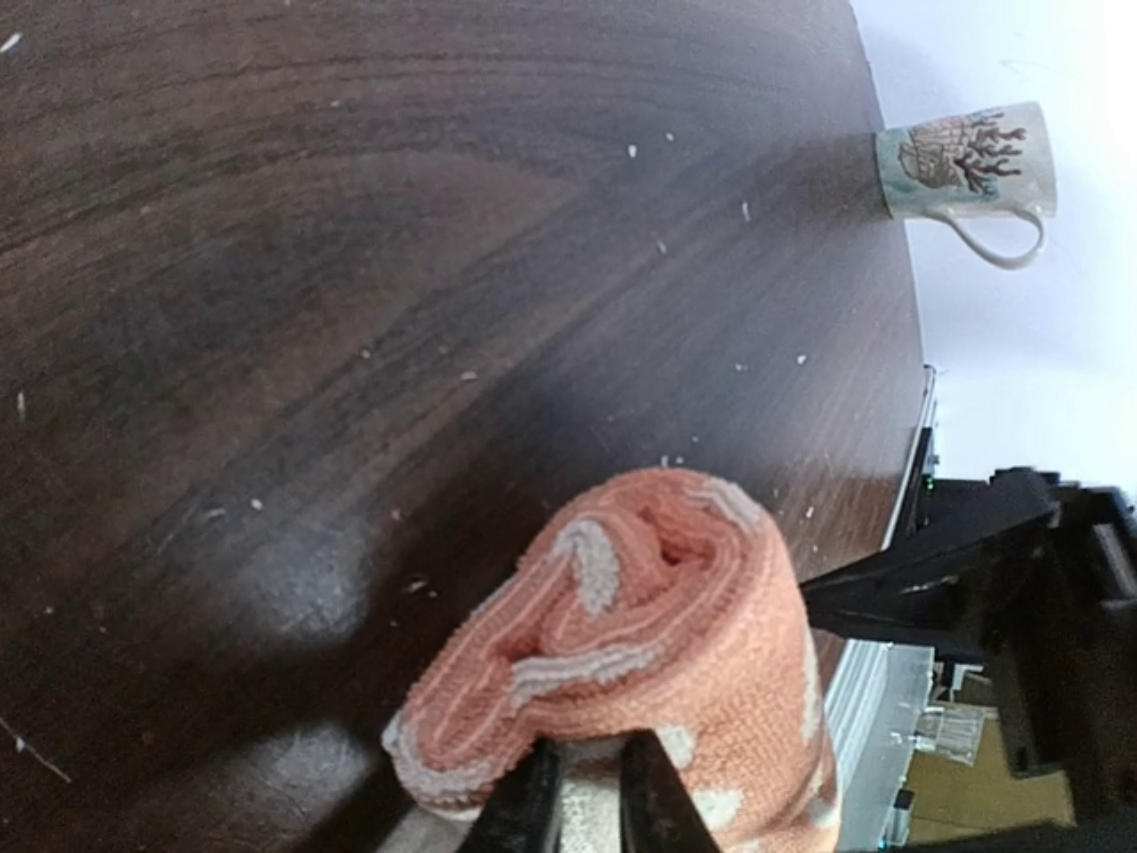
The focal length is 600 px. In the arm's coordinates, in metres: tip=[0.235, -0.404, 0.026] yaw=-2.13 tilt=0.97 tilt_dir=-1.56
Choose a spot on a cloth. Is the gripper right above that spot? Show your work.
Cloth: at (649, 612)
Where the gripper would land: (590, 754)
Error right in the picture: about -0.005 m (as if seen from straight overhead; perspective puts the point's pixel right of the landing spot)
Error up in the picture: about 0.029 m
Picture right, in the arm's axes = (cos(yaw), sin(yaw)) = (cos(-2.13), sin(-2.13)) = (-0.531, -0.848)
Picture up, in the arm's axes = (-sin(yaw), cos(yaw)) = (0.848, -0.531)
Move = error right * picture right + error up * picture up = -0.005 * (-0.531, -0.848) + 0.029 * (0.848, -0.531) = (0.027, -0.011) m
Goal = tip + move = (0.235, -0.404) + (0.027, -0.011) = (0.262, -0.415) m
Length of the move = sqrt(0.027^2 + (-0.011)^2) = 0.029 m
Lined up (within 0.02 m)? 0.029 >= 0.02, so no
